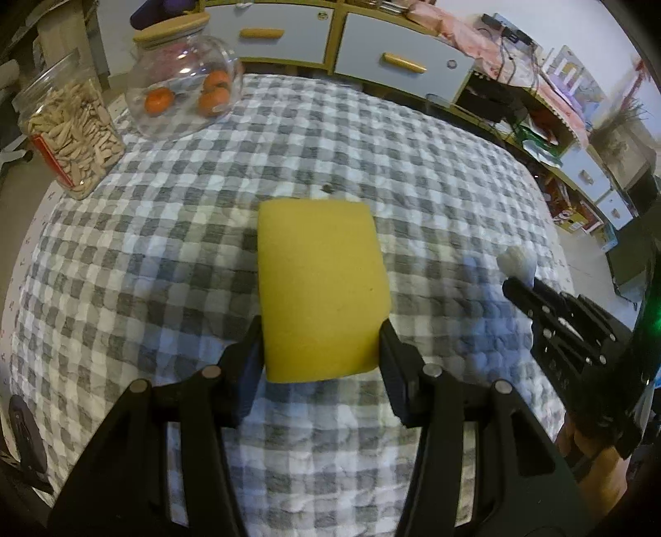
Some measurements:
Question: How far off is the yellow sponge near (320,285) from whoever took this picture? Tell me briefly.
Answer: Close to 4.1in.

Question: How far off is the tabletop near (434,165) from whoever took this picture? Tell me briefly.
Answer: Close to 10.2in.

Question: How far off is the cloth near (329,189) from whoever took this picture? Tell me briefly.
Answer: Close to 8.4in.

